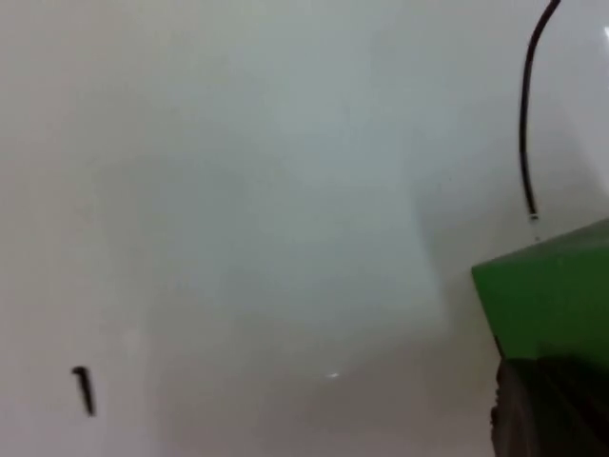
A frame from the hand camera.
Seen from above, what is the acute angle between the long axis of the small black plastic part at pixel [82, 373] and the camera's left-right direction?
~69 degrees
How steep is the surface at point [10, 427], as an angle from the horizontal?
~0 degrees
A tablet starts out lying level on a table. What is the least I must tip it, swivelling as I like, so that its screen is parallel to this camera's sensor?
~17 degrees
